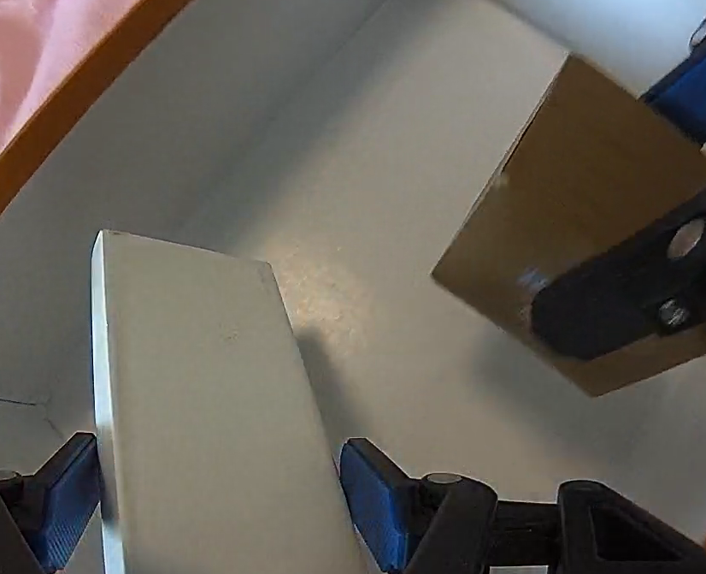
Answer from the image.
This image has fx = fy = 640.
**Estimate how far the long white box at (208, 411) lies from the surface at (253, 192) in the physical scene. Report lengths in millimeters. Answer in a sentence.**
The Euclidean distance from the surface at (253, 192) to the long white box at (208, 411) measures 134 millimeters.

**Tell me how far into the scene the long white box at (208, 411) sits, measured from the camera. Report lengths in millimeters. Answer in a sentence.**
The long white box at (208, 411) sits 134 millimeters from the camera.

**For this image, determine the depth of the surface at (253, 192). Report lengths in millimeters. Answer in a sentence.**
The camera is separated from the surface at (253, 192) by 252 millimeters.

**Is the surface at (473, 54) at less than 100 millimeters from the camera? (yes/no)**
no

